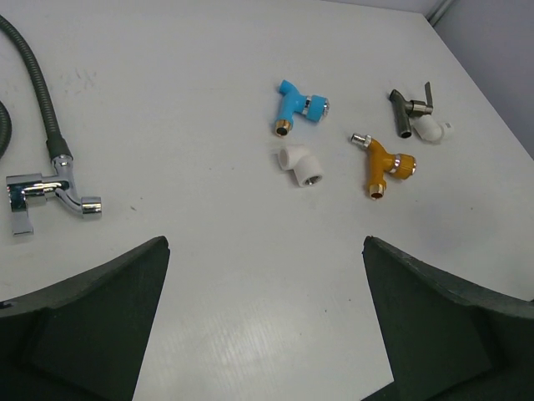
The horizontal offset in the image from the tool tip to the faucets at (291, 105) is 3.5 cm to the right.
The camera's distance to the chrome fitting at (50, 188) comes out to 32.3 cm.
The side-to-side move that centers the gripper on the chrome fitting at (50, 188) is 21.7 cm to the left.
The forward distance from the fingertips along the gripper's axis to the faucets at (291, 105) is 34.8 cm.
